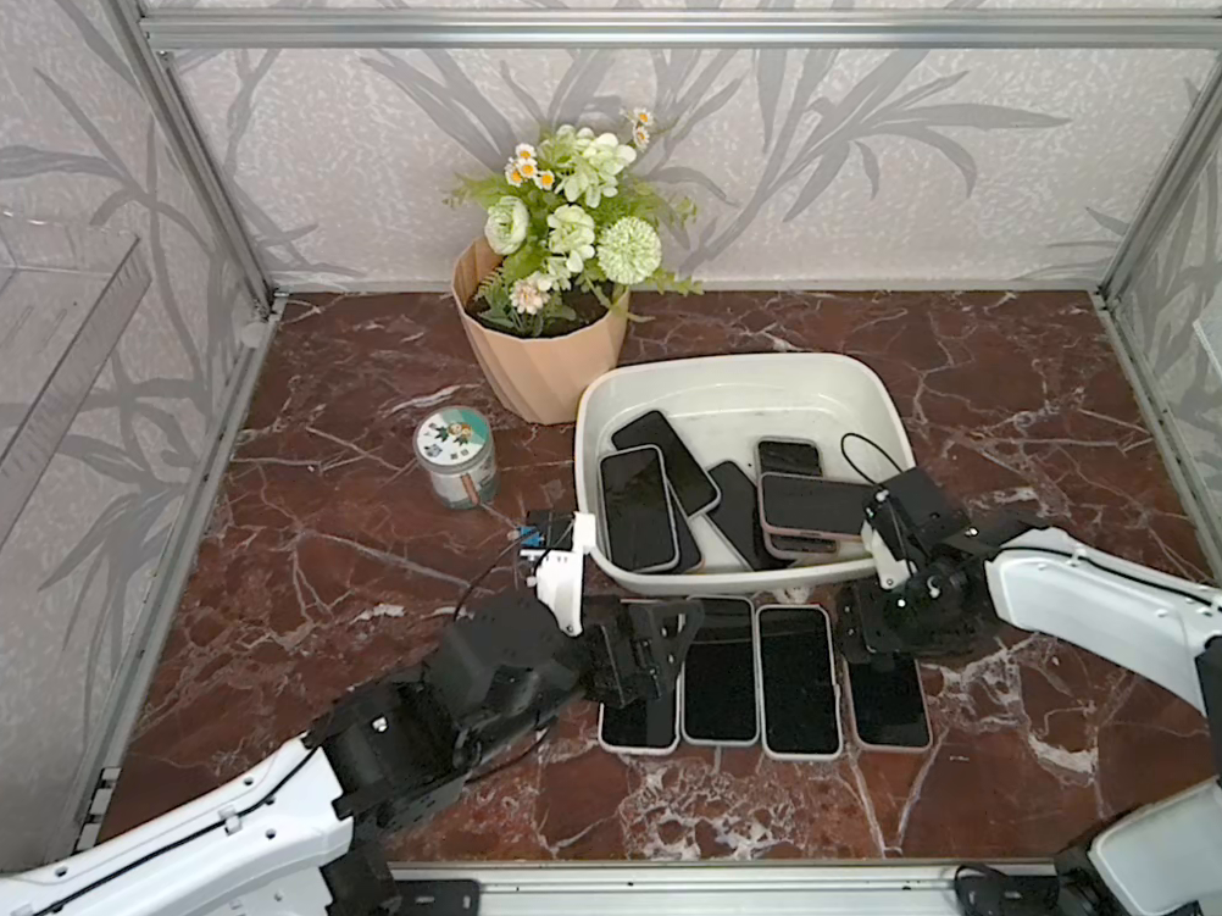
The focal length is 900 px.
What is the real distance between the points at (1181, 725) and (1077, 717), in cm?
9.7
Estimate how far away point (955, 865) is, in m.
0.773
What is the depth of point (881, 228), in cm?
121.1
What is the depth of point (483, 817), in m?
0.809
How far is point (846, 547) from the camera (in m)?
0.967
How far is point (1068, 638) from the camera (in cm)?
59.2
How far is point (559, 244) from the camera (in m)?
0.856
